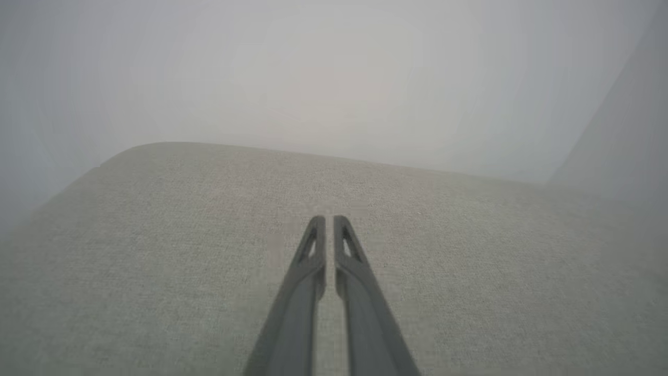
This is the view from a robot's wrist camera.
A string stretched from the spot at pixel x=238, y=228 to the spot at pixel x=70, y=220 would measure 17.8 centimetres.
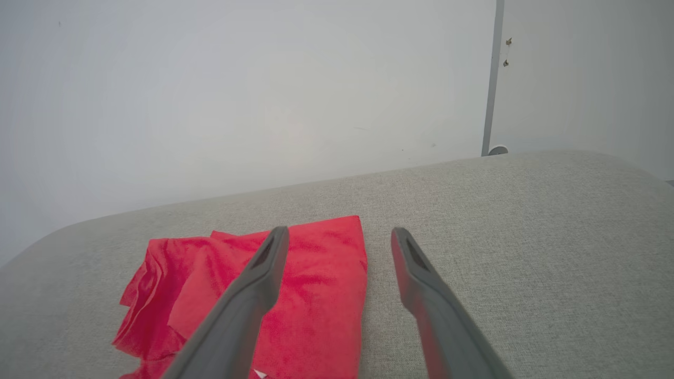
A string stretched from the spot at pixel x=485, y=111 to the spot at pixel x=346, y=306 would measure 50.3 centimetres.
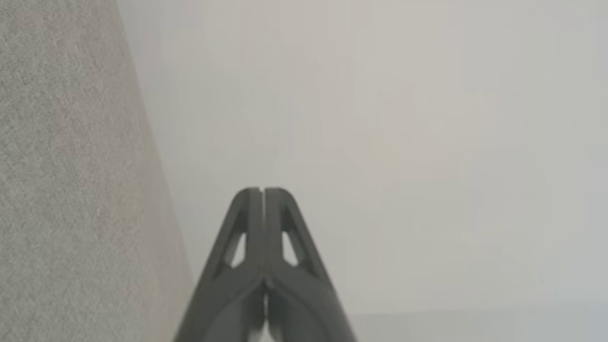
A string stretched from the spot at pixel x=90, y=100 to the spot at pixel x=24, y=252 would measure 10.6 centimetres.
